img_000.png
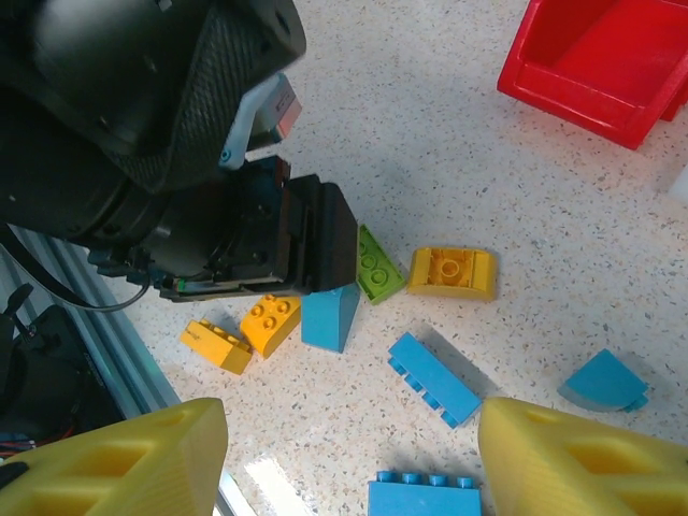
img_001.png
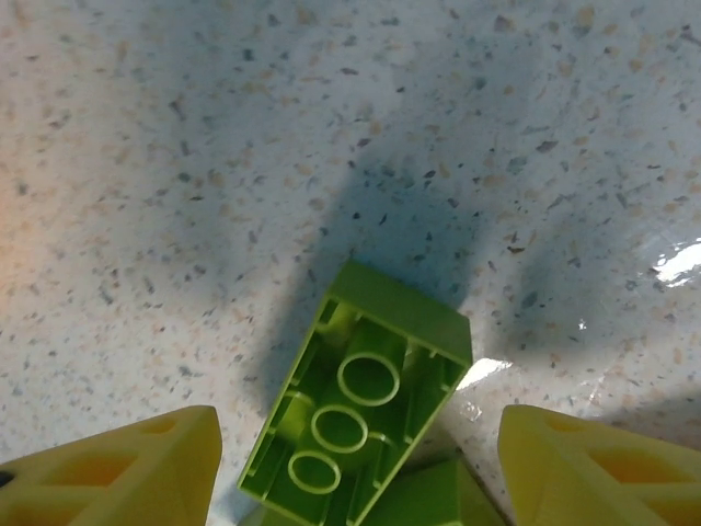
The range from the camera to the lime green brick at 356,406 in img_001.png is 3.7 inches.
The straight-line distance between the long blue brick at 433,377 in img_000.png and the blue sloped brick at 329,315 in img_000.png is 3.4 inches.
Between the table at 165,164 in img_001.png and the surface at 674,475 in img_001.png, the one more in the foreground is the surface at 674,475 in img_001.png.
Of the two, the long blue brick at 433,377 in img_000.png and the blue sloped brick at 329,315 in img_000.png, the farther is the blue sloped brick.
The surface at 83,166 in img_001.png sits 4.4 inches from the camera.
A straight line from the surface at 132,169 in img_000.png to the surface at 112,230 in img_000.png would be 1.5 inches long.
